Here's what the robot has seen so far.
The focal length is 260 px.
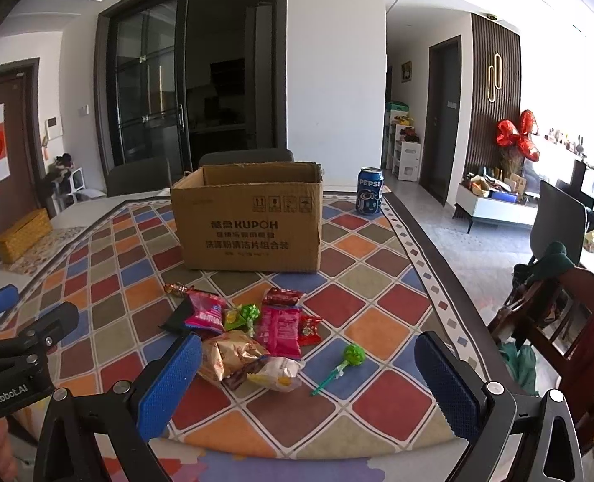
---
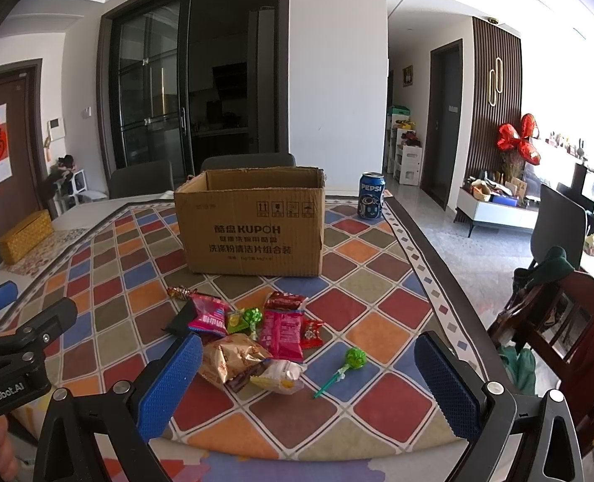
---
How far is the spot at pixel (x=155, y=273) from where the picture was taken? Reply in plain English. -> Depth: 434mm.
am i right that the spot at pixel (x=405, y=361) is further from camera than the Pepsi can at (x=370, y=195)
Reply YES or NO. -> NO
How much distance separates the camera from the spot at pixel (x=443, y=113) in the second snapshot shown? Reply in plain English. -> Approximately 2747mm.
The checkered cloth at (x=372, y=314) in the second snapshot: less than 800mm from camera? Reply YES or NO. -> YES
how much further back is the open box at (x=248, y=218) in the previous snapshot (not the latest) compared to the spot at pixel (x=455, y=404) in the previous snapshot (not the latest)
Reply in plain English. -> About 306mm.
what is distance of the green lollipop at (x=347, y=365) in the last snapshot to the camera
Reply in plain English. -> Somewhere near 254mm.
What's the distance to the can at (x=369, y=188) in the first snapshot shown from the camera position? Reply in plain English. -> The depth is 582mm.
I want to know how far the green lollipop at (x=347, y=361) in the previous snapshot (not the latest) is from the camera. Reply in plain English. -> 252mm from the camera.
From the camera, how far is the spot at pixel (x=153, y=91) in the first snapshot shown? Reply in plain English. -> Maybe 1452mm.
